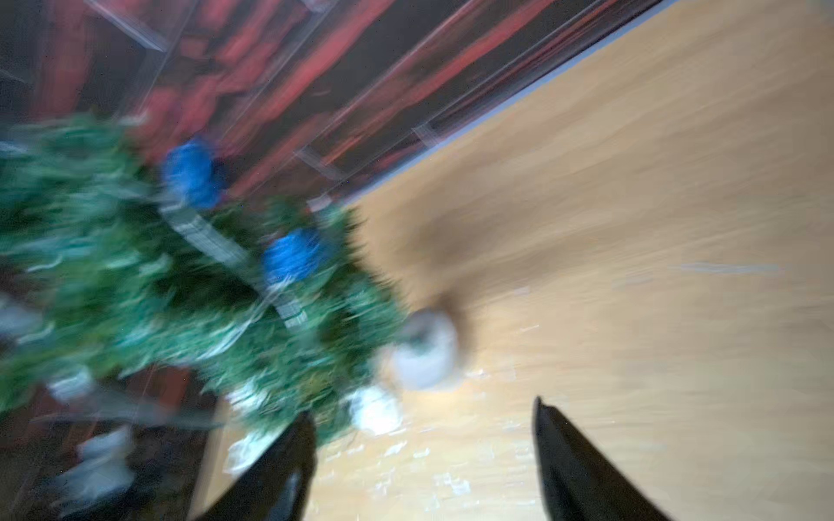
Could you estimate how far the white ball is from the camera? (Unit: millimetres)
184 millimetres.
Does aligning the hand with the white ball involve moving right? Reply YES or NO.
NO.
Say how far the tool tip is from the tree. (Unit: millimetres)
150 millimetres.
